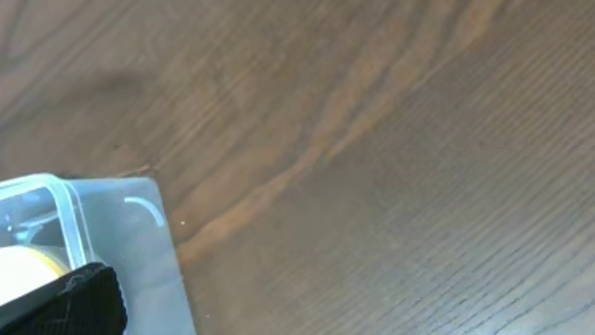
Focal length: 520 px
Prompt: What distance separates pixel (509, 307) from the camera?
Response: Roughly 0.308 m

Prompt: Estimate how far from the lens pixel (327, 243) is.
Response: Roughly 0.354 m

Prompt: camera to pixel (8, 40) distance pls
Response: Roughly 0.459 m

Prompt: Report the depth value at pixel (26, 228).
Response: Roughly 0.407 m

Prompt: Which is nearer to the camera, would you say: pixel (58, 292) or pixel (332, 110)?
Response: Pixel (58, 292)

